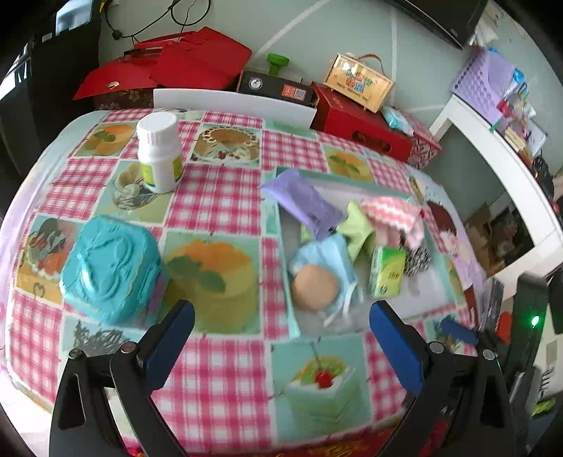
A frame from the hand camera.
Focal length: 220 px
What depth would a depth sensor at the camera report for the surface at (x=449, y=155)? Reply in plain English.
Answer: The depth of the surface at (x=449, y=155) is 82.7 cm.
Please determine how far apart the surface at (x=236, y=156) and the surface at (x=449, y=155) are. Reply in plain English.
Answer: Measured in 3D, the distance from the surface at (x=236, y=156) to the surface at (x=449, y=155) is 114.5 cm.
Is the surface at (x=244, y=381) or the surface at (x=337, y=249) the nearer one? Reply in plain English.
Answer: When the surface at (x=244, y=381) and the surface at (x=337, y=249) are compared by distance to the camera, the closer is the surface at (x=244, y=381).
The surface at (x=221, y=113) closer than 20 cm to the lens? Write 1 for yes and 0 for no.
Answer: 0
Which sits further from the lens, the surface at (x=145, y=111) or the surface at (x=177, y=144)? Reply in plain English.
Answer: As for the surface at (x=177, y=144) and the surface at (x=145, y=111), the farther away is the surface at (x=145, y=111).
